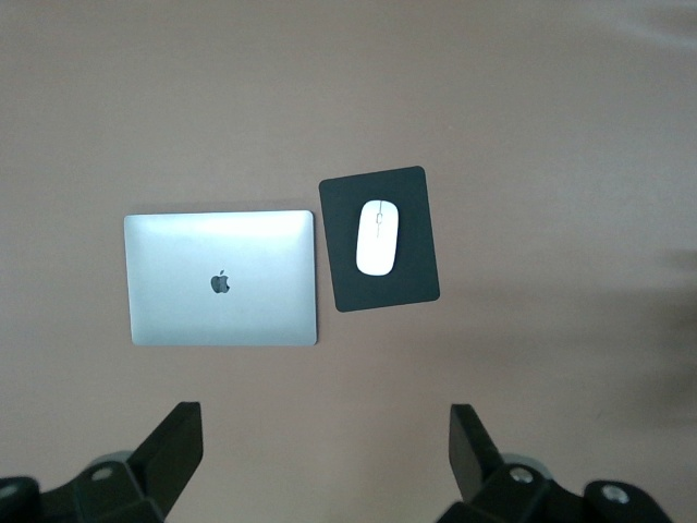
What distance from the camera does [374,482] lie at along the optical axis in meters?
0.691

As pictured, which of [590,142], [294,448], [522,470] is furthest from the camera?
[294,448]

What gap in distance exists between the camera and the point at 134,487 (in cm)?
10.0

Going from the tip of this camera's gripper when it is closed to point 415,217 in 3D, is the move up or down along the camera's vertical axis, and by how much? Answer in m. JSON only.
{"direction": "up", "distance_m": 0.137}

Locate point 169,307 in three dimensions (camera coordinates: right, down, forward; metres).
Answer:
(-0.294, 0.067, 0.678)

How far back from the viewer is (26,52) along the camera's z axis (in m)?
0.661

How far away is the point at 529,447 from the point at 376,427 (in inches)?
9.75

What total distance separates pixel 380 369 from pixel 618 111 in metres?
0.530

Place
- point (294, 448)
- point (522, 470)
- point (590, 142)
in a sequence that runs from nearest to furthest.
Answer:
point (522, 470)
point (590, 142)
point (294, 448)

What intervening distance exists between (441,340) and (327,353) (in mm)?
182

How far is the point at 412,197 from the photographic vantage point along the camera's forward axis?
2.124 ft

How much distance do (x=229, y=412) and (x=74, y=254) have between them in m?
0.362

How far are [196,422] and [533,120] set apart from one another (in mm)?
642

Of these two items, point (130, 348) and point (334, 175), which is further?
point (130, 348)

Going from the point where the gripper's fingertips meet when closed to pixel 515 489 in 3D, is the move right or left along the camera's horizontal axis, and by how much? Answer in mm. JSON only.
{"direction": "right", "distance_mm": 49}

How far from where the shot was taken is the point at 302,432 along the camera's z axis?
69.0 centimetres

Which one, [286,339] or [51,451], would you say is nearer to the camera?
[286,339]

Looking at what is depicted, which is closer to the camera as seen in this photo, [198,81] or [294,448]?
[198,81]

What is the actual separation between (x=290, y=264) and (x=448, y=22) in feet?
1.422

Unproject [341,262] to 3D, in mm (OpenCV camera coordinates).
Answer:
(-16, -7, 662)

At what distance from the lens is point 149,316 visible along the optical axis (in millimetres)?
681

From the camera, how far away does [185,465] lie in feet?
0.450

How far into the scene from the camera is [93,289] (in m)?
0.688

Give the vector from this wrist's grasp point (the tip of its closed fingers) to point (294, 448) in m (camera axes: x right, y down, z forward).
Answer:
(-0.084, 0.238, 0.529)

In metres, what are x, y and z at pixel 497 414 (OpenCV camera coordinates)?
(0.232, 0.236, 0.670)

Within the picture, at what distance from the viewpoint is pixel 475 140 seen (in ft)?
2.084

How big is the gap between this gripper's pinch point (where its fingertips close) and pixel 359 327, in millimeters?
507
